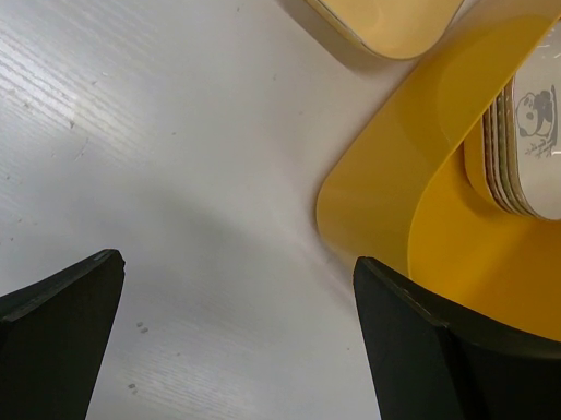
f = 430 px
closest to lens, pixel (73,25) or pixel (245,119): pixel (73,25)
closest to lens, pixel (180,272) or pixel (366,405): pixel (180,272)
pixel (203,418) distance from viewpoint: 299 mm
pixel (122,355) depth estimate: 267 mm
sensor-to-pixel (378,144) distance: 266 mm
